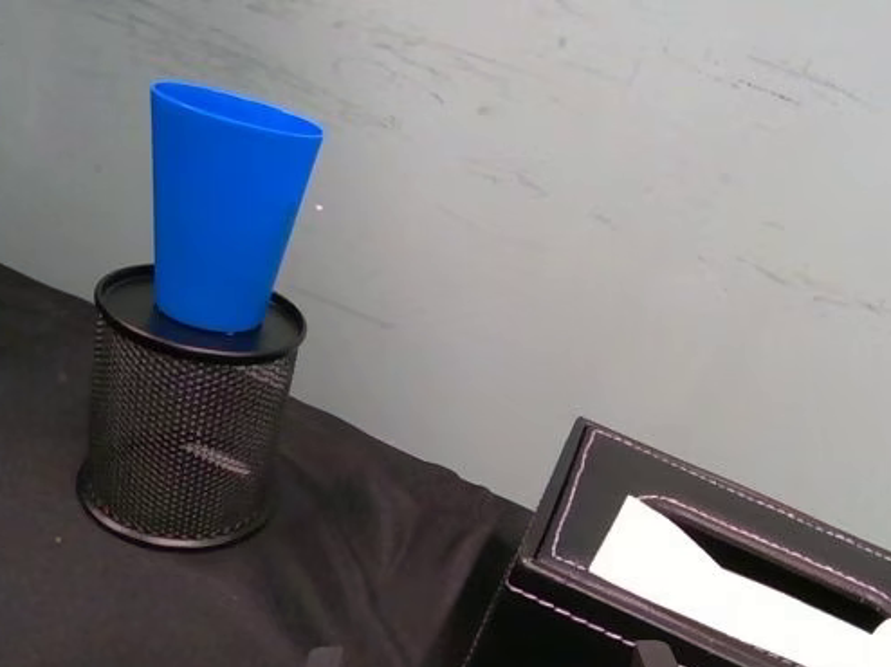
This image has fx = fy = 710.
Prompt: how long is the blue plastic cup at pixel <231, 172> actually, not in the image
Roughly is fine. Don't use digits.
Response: ten centimetres

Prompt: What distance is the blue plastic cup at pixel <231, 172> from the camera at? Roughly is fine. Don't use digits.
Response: twenty-four centimetres

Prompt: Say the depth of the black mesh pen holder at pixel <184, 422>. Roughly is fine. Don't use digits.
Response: twenty-eight centimetres

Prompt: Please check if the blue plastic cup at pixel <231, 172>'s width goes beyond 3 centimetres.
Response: yep

